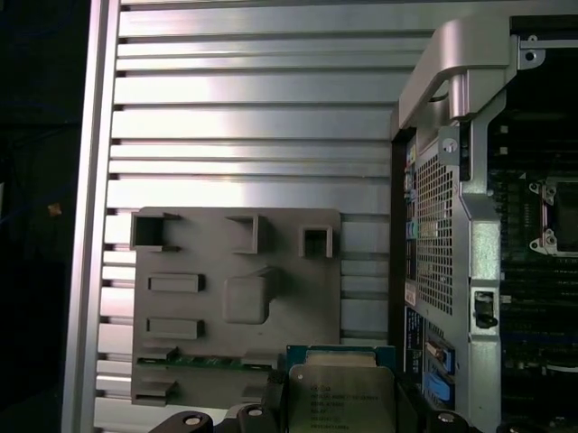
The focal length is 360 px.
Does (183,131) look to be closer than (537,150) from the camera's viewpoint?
No

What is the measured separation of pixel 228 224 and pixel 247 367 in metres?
0.144

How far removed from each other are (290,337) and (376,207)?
15.9 centimetres

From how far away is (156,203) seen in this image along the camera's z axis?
39.1 centimetres

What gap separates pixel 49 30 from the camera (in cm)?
131.6

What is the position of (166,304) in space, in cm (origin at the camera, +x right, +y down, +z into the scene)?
(-12.9, 8.8, 37.5)

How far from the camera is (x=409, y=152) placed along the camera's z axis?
0.338m

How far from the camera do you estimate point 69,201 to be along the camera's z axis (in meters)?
1.270

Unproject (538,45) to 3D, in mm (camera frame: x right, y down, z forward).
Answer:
(142, -100, 201)

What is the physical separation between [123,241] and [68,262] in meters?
1.062

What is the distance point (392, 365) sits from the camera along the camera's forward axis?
0.449 feet

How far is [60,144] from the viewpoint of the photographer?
1.284 m

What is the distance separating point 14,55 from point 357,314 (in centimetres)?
162.3

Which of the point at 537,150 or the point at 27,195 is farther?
the point at 27,195

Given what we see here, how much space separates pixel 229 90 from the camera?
391 millimetres

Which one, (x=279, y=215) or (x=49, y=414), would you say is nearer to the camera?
(x=279, y=215)

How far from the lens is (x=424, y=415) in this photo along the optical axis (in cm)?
10.6

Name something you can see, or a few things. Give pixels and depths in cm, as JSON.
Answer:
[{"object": "cpu", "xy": [340, 391], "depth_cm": 13.0}, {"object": "grey tray", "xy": [208, 261], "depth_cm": 37.5}, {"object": "socket", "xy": [562, 217], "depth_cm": 33.0}]
